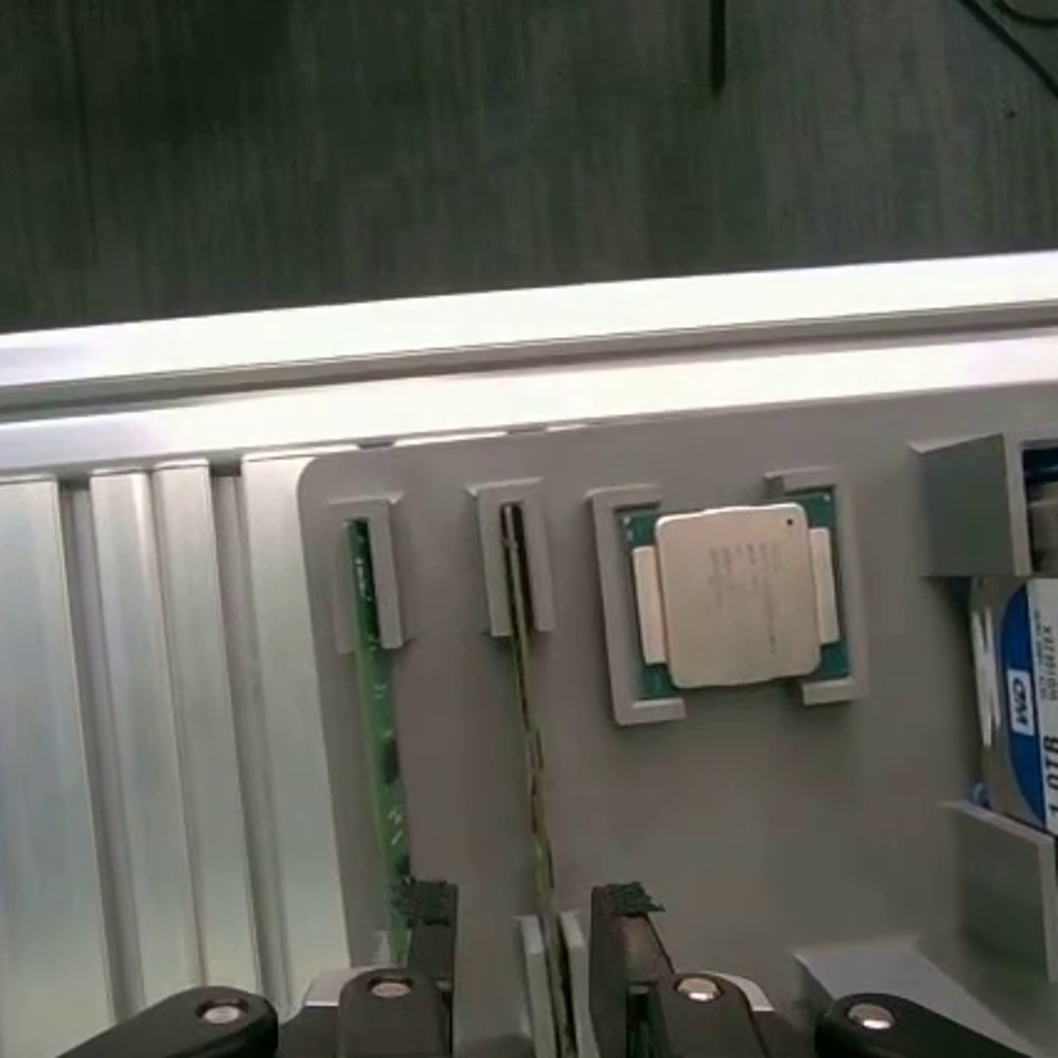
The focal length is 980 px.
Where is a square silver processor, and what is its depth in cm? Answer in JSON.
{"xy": [738, 582], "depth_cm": 23.9}
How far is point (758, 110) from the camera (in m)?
1.114
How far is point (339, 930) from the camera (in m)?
0.256
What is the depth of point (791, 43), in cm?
111.6
